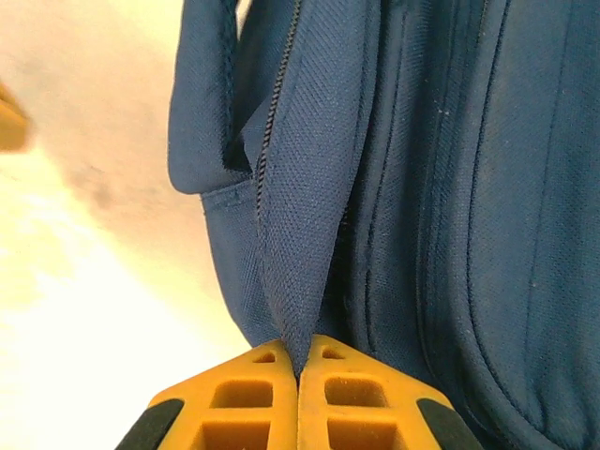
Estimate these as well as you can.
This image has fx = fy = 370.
the spot at x=197, y=120 depth (from camera): 11.2 centimetres
the spot at x=303, y=16 camera range: 7.7 centimetres
measured depth of the spot at x=122, y=143: 20.1 centimetres
the spot at x=92, y=82 depth (from camera): 20.8 centimetres
the spot at x=127, y=343 range from camera: 18.3 centimetres
